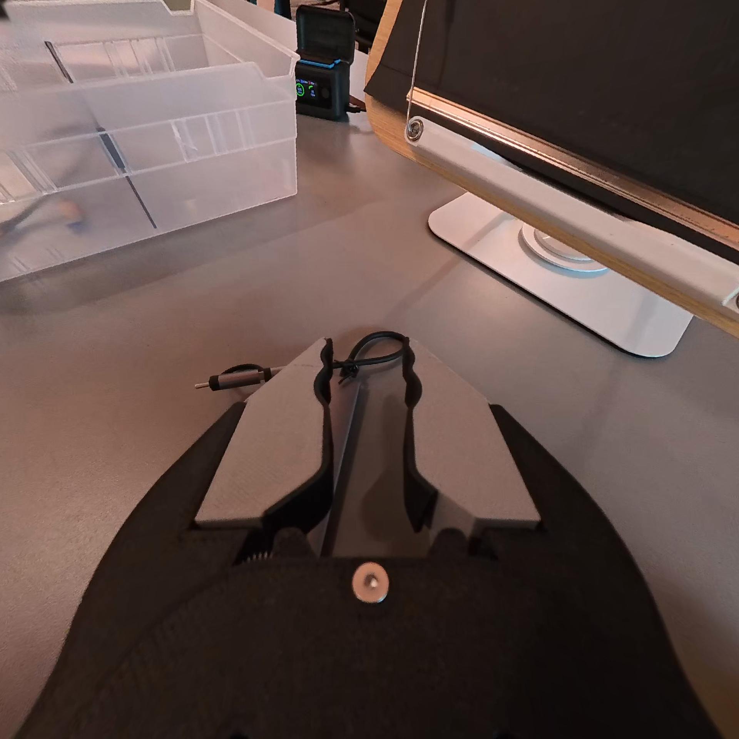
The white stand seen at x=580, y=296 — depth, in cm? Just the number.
25.3
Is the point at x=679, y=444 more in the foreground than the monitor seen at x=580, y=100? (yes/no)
No.
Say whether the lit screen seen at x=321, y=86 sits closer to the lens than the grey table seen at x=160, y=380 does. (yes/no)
No.
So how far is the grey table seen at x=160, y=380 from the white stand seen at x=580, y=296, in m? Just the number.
0.314
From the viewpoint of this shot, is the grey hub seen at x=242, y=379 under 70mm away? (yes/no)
No.
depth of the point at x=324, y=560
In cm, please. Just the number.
5.2
